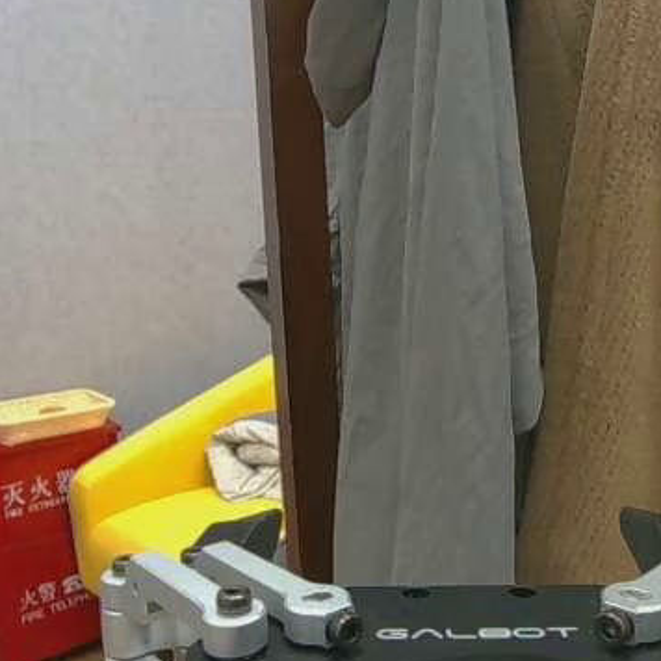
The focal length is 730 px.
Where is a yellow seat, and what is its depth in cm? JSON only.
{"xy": [142, 498], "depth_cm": 177.1}
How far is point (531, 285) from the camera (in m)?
0.356
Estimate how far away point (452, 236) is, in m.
0.324
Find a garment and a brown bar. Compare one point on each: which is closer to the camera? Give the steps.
Garment: at (409, 52), depth ≈ 36.5 cm
Brown bar: at (311, 312), depth ≈ 49.3 cm
Comparison: 36.5 < 49.3
Closer: garment
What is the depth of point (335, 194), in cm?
48.7
